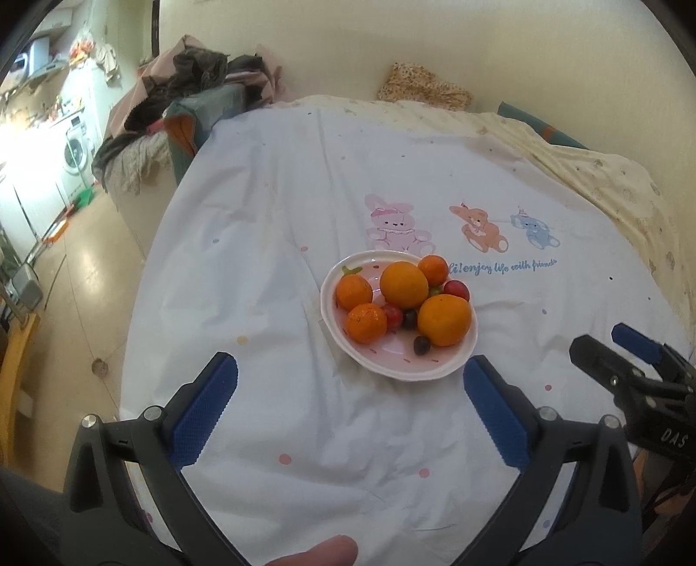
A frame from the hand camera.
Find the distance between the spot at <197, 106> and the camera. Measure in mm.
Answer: 339 mm.
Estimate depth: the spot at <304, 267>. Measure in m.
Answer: 0.349 m.
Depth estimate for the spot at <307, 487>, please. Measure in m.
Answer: 0.170 m.
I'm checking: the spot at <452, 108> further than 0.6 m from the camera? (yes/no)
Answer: Yes.
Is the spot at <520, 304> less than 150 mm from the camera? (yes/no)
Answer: No.
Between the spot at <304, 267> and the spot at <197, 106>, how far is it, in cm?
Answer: 35.3 cm.
